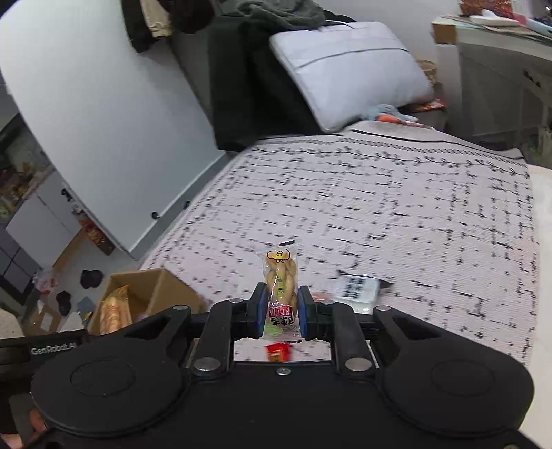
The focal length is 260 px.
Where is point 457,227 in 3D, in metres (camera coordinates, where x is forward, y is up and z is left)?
(0.274, 0.000, -0.221)

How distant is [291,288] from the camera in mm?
135

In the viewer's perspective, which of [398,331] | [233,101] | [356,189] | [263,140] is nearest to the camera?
[398,331]

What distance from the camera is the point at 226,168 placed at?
60.6 cm

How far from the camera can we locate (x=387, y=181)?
38.3 centimetres

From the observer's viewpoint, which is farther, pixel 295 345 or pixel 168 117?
pixel 168 117

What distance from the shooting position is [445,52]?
11.11 inches

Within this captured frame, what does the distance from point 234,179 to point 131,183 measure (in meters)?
1.004

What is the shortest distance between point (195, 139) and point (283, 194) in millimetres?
1267

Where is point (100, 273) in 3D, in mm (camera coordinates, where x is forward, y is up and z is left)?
(1351, -296, 1194)

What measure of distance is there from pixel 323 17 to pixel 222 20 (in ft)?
0.846

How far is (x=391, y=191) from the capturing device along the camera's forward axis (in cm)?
37.0

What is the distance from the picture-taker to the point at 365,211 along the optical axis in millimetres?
366

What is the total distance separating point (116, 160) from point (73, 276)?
1166 mm

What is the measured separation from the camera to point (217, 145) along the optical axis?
665 mm

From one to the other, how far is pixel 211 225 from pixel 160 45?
1.367 metres

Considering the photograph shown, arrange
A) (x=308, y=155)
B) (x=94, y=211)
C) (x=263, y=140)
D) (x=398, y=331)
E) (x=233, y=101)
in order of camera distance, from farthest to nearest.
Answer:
(x=94, y=211) > (x=263, y=140) > (x=233, y=101) > (x=308, y=155) > (x=398, y=331)

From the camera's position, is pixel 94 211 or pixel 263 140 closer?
pixel 263 140

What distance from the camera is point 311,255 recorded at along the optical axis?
1.150ft

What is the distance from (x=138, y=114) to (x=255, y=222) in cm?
121.6

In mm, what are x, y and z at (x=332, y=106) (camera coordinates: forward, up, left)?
(493, 255, -103)

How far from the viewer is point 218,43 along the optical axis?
0.493 meters

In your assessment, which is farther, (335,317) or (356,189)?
(356,189)
